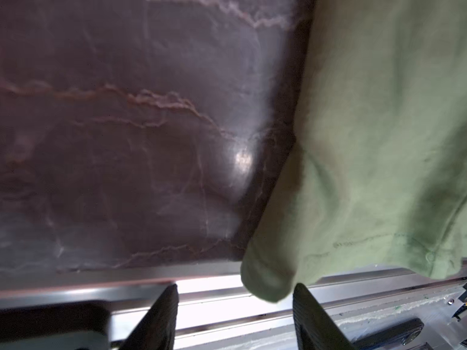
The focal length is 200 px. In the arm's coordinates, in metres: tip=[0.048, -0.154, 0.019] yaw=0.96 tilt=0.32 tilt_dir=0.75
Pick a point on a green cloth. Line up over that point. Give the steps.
Green cloth: pixel (405, 169)
Going straight down, the gripper lands at: (225, 271)
Offset right in the image: about 0.085 m
Offset up in the image: about 0.047 m
Image right, in the arm's axes = (cos(yaw), sin(yaw)) = (cos(0.96), sin(0.96)) = (0.574, 0.819)
Image up, in the arm's axes = (-sin(yaw), cos(yaw)) = (-0.819, 0.574)
Move = offset right * image right + offset up * image up = 0.085 * (0.574, 0.819) + 0.047 * (-0.819, 0.574) = (0.010, 0.097) m
Goal = tip + move = (0.048, -0.154) + (0.010, 0.097) = (0.058, -0.057) m
Length of the move = sqrt(0.010^2 + 0.097^2) = 0.098 m
Lined up before the move (within 0.02 m)? 0.098 >= 0.02, so no
